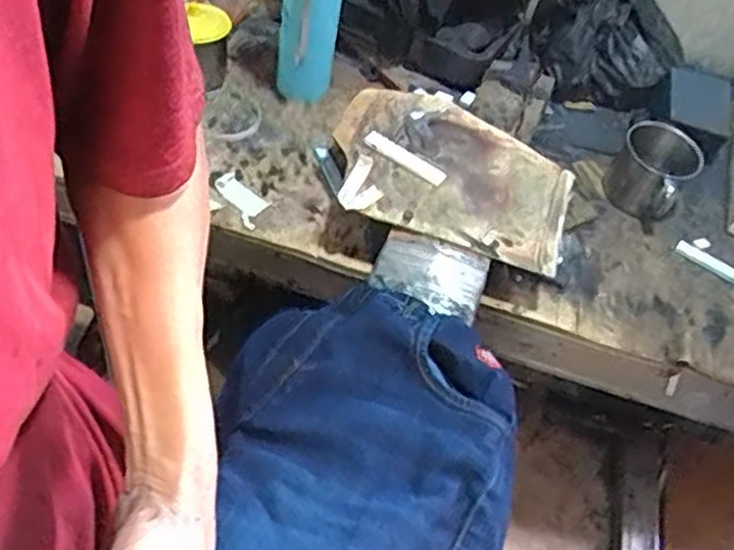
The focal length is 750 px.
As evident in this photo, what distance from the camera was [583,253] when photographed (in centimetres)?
77.5

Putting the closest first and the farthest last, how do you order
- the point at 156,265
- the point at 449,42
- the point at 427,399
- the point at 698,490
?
1. the point at 156,265
2. the point at 427,399
3. the point at 449,42
4. the point at 698,490

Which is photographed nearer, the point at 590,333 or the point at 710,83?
the point at 590,333

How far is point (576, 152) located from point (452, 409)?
43.1 cm

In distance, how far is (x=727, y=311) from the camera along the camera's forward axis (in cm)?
75.3

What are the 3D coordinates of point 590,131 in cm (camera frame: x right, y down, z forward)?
(26.1, -16.8, 87.4)

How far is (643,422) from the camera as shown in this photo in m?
1.46

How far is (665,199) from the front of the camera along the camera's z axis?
0.79 metres

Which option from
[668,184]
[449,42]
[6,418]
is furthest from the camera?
[449,42]

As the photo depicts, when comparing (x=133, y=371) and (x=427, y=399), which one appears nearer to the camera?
(x=133, y=371)

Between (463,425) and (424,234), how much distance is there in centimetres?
20.5

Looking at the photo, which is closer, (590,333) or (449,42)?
(590,333)

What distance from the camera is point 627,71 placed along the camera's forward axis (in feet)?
2.88

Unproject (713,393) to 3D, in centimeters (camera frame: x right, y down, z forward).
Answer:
(33.0, 11.3, 72.2)

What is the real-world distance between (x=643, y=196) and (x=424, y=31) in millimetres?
313

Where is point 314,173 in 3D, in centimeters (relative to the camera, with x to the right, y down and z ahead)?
(-5.5, -10.8, 79.5)

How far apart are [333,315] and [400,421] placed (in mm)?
100

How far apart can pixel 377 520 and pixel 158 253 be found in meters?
0.23

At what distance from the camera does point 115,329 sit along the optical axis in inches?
15.97

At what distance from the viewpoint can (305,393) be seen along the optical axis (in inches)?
22.01

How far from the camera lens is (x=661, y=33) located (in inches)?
34.17

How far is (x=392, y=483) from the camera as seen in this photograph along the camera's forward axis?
516 mm
